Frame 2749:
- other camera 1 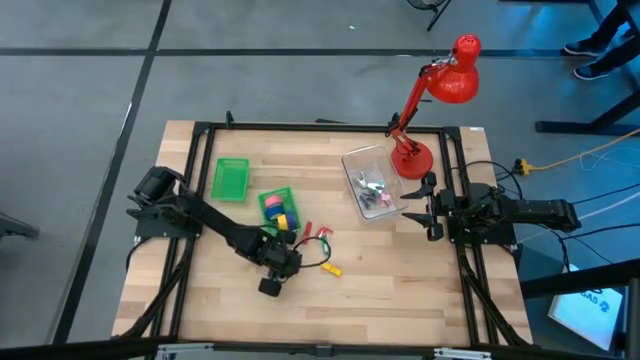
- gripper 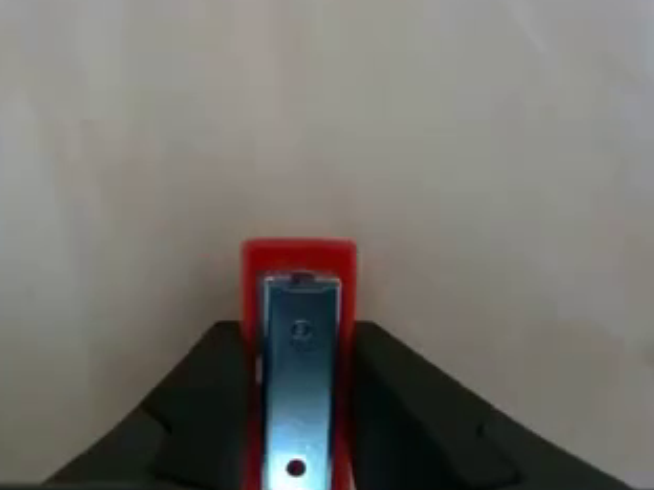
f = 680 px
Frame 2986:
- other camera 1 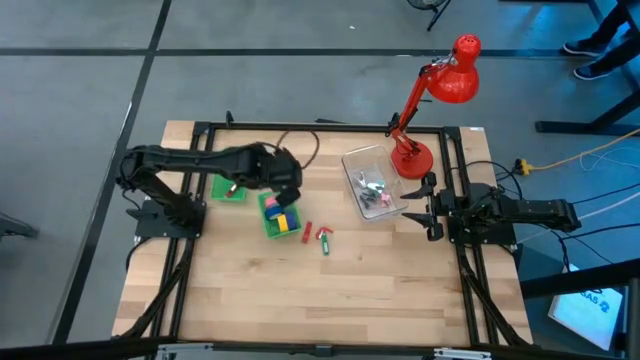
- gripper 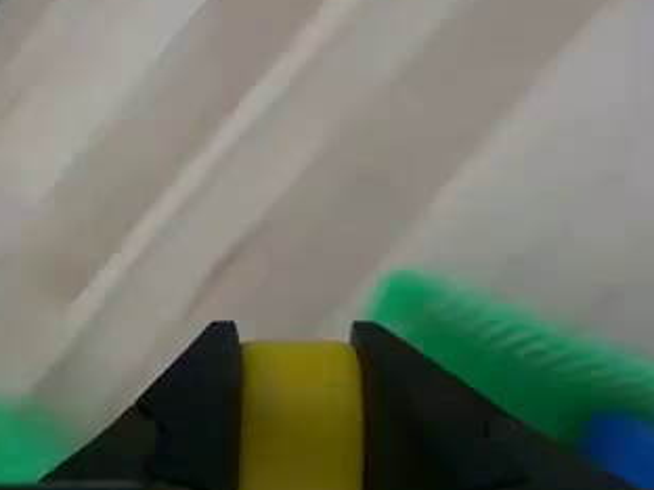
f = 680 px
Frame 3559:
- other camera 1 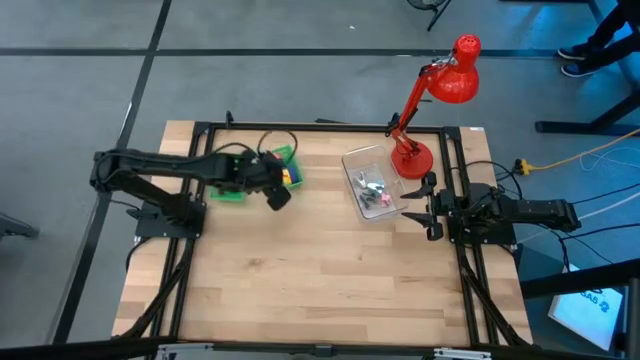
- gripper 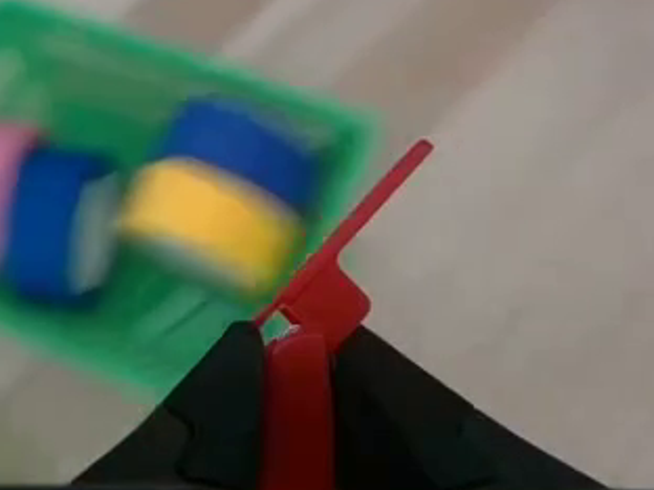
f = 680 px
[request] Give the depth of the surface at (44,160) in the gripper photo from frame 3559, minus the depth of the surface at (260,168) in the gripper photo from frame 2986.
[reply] -7.6 cm
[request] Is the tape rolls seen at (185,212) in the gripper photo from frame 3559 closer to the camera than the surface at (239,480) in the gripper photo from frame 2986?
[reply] No
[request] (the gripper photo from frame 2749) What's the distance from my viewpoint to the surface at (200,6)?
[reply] 10.8 cm
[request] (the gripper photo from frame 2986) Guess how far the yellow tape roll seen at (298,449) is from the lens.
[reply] 8.7 cm
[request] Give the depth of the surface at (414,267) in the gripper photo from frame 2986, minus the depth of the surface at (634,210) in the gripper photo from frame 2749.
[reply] 16.9 cm
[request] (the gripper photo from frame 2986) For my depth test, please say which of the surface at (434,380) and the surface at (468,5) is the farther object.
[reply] The surface at (468,5)
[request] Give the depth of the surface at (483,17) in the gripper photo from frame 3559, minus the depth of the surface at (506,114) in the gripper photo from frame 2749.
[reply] 19.4 cm
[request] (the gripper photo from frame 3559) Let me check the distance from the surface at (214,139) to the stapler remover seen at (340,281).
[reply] 13.2 cm
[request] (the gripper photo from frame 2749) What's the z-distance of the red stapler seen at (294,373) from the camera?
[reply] 9.1 cm
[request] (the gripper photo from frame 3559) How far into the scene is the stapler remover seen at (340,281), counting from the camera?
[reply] 10.5 cm
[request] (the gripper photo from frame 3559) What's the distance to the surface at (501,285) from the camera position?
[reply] 28.3 cm
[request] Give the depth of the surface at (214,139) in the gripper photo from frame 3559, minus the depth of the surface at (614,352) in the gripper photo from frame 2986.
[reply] -5.0 cm
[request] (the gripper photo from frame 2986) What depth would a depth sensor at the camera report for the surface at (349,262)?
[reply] 29.2 cm
